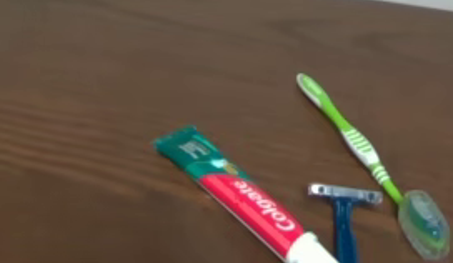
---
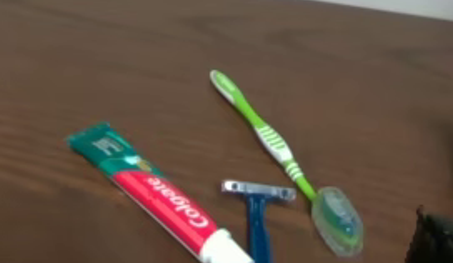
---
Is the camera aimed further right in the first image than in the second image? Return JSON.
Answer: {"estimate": "no"}
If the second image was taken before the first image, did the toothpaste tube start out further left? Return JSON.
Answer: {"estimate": "yes"}
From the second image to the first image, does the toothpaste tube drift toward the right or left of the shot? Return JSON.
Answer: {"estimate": "right"}
